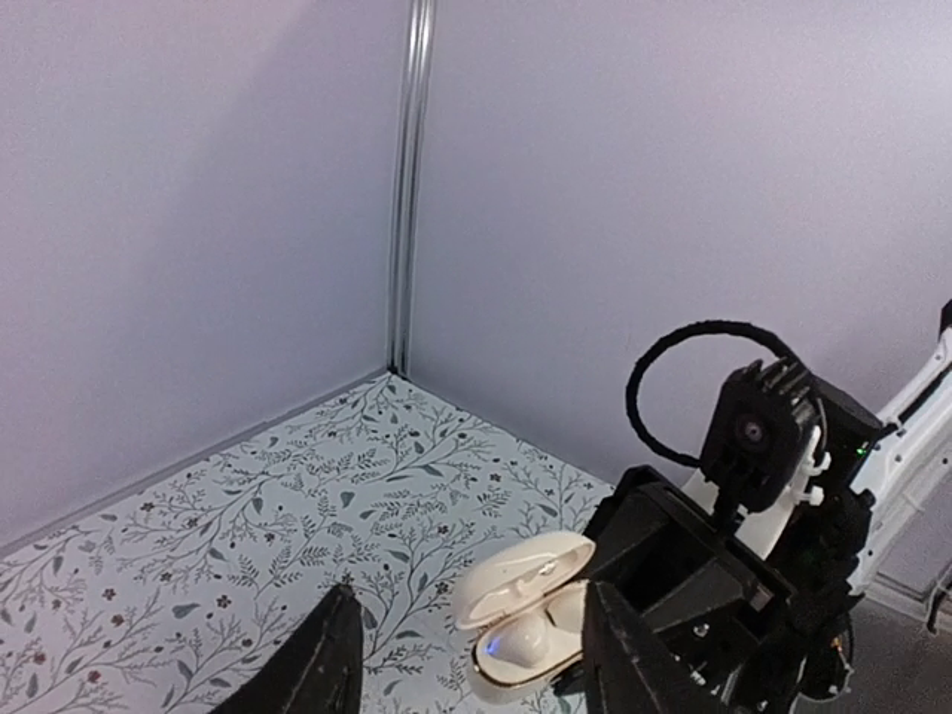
[request] Tell me if the earbud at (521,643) is on the right or left side of the gripper as shown in the photo. Answer in JSON.
[reply] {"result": "right"}
[request] Horizontally, is the gripper to the left or right of the charging case at (516,591) in the frame? Answer in JSON.
[reply] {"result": "left"}
[request] Does a forward translation of 1.4 centimetres leave the gripper's fingertips short of the point level with the charging case at (516,591)? Answer in JSON.
[reply] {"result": true}
